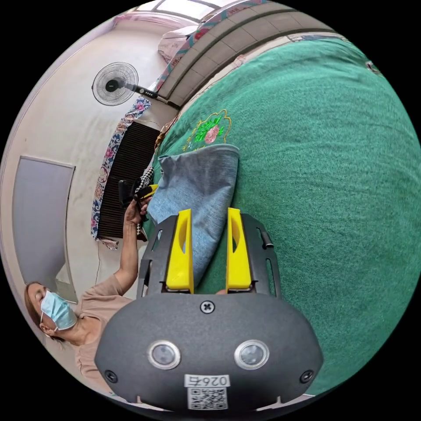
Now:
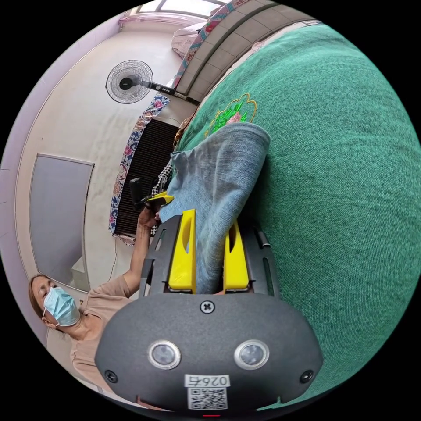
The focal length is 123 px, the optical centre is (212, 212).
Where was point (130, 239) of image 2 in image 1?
[113, 243]
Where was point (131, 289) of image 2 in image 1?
[124, 287]
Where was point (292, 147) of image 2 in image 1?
[250, 154]
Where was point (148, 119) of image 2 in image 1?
[130, 122]
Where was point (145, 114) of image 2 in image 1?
[127, 116]
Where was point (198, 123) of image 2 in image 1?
[181, 129]
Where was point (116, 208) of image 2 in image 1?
[98, 211]
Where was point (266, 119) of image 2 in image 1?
[237, 134]
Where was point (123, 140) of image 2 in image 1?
[104, 143]
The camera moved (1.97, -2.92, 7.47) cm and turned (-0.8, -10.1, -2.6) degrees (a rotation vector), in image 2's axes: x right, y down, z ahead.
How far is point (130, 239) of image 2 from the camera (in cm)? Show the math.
Match in image 1: (113, 243)
Lens distortion: too large to triangulate
Estimated depth ≈ 130.1 cm
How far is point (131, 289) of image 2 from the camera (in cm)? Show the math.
Match in image 1: (124, 287)
Lens distortion: too large to triangulate
Estimated depth ≈ 42.5 cm
